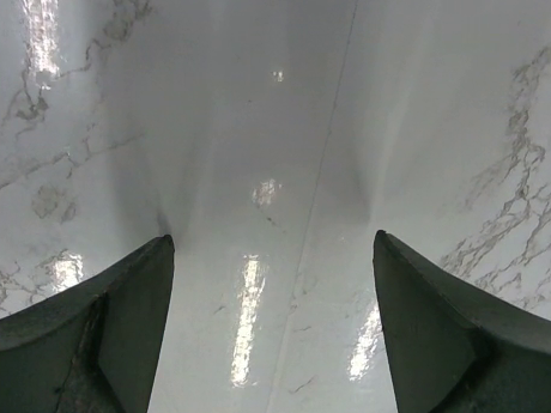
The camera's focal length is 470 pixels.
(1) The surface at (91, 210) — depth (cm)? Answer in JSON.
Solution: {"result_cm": 14.1}
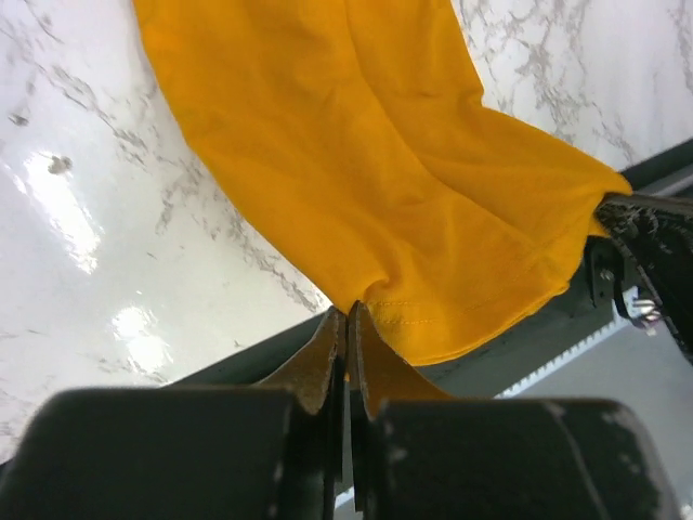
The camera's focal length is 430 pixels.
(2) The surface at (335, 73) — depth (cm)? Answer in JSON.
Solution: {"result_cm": 22.4}
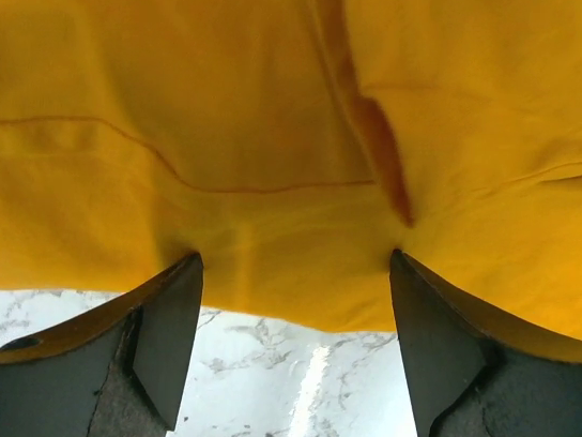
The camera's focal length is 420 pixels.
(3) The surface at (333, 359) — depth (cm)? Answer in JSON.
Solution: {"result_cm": 19.5}
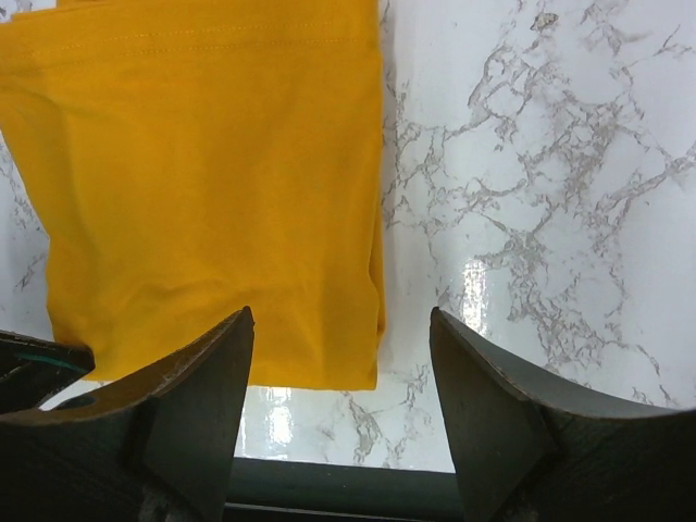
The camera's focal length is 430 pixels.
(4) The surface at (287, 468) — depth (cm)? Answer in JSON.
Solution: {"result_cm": 23.4}
